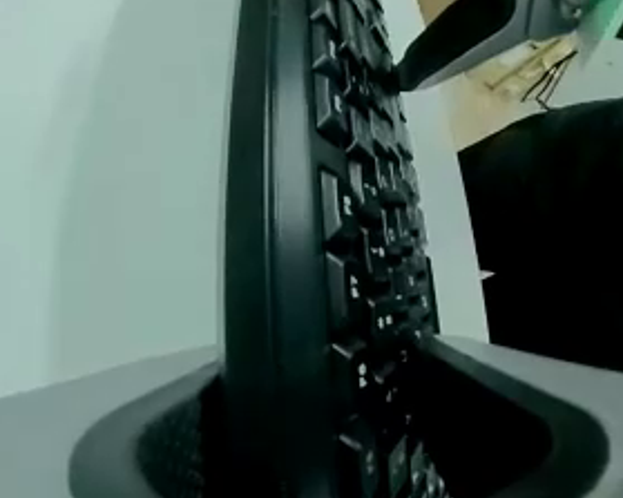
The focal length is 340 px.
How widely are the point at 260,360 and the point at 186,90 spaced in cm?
13.0

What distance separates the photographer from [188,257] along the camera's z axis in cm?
13.6

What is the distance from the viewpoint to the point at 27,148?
110 millimetres

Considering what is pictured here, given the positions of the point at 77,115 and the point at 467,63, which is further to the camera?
the point at 467,63

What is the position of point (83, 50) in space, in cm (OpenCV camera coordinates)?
(-10.7, -8.5, 12.2)

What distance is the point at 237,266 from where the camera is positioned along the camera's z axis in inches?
3.12

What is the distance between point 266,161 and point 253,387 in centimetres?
5.1

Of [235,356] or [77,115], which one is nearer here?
[235,356]

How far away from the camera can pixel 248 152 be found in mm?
81

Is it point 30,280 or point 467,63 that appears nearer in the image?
point 30,280

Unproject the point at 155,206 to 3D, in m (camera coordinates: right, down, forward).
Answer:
(-0.064, -0.016, 0.132)

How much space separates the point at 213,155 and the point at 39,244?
0.263ft

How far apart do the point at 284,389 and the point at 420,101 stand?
21.9 centimetres

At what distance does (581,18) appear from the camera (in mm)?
105

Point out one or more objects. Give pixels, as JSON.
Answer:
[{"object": "board", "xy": [342, 173]}]

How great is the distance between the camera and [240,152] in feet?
0.269

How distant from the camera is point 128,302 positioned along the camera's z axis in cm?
12.3

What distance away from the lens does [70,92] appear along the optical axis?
0.390 ft
